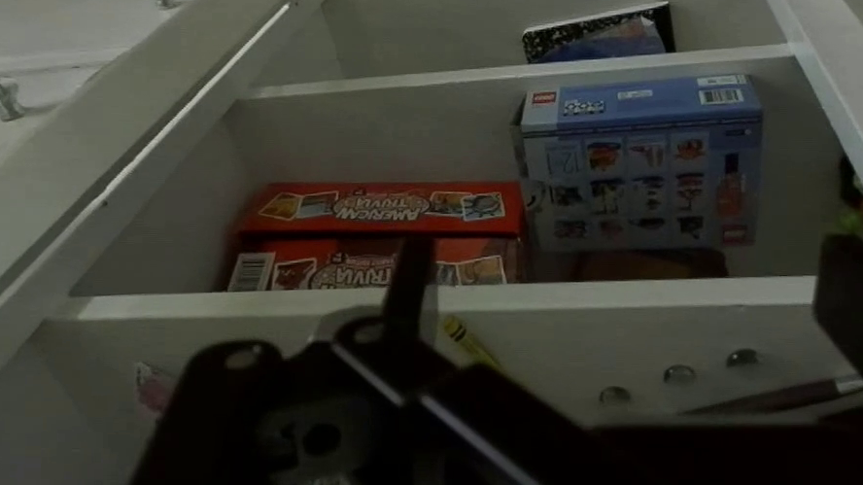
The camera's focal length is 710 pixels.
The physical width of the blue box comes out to 19 cm.
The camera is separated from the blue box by 58 cm.
